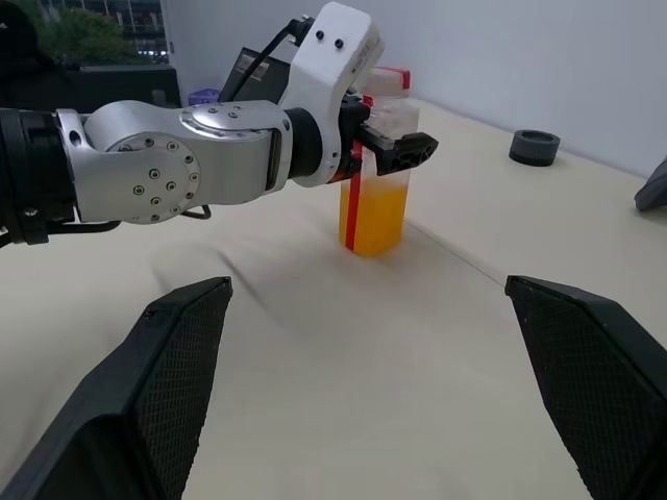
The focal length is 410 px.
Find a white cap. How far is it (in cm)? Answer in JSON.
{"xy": [388, 82], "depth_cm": 32.4}
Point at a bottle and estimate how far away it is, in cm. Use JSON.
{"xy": [373, 200], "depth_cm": 37.2}
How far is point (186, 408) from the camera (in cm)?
7.2
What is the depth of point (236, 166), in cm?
25.7
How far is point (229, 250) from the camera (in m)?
0.387
